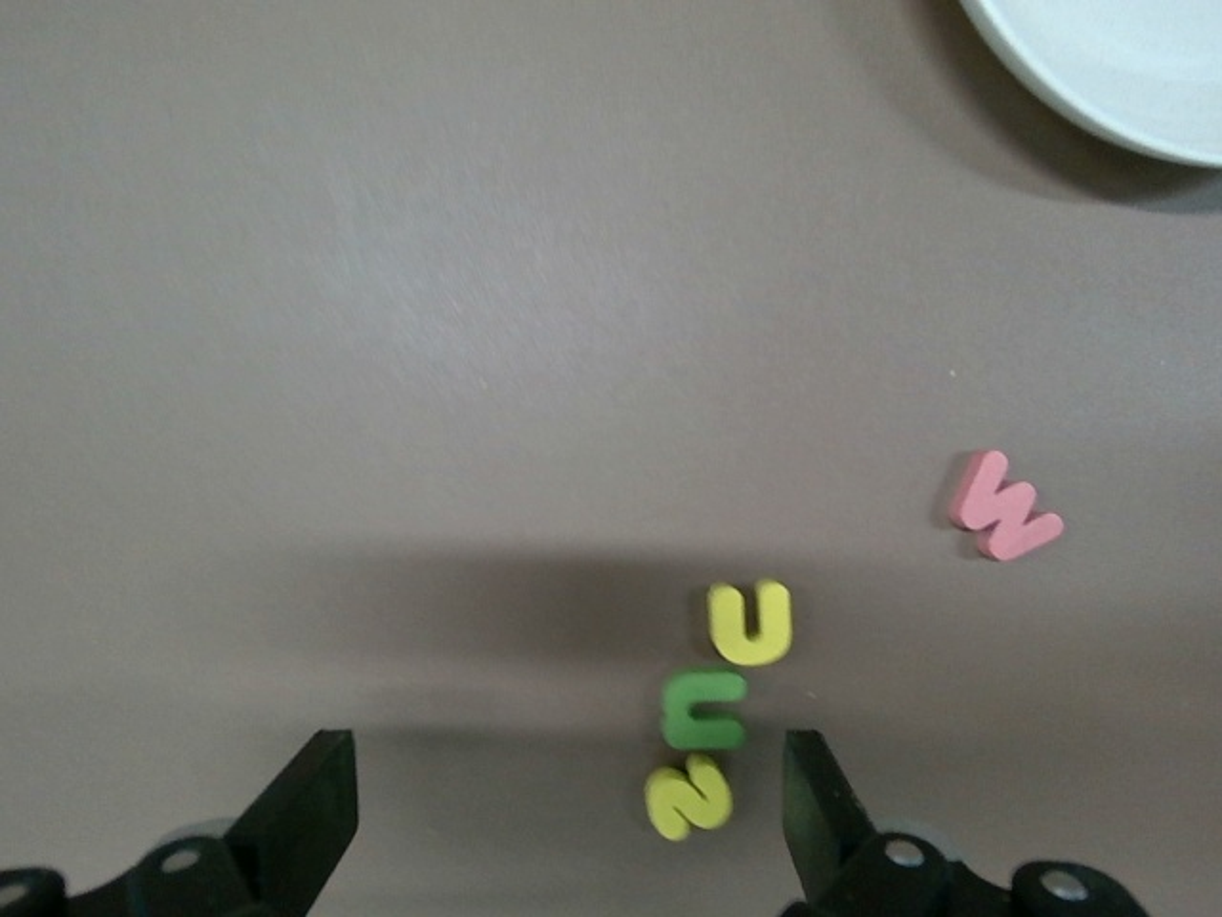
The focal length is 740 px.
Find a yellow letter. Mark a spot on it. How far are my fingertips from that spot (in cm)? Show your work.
Where the fingertips would meet: at (570, 746), depth: about 16.4 cm
Yellow letter: at (680, 797), depth: about 22.2 cm
Forward = object depth - fingertip depth = 22.2 - 16.4 = 5.8 cm
Right of the fingertips: about 3.0 cm
Down from the fingertips: about 3.7 cm
Total distance = sqrt(forward^2 + right^2 + down^2) = sqrt(5.8^2 + 3.0^2 + 3.7^2) = 7.5 cm
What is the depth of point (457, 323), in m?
0.21
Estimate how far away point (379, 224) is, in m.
0.21
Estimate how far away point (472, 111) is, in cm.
21.1
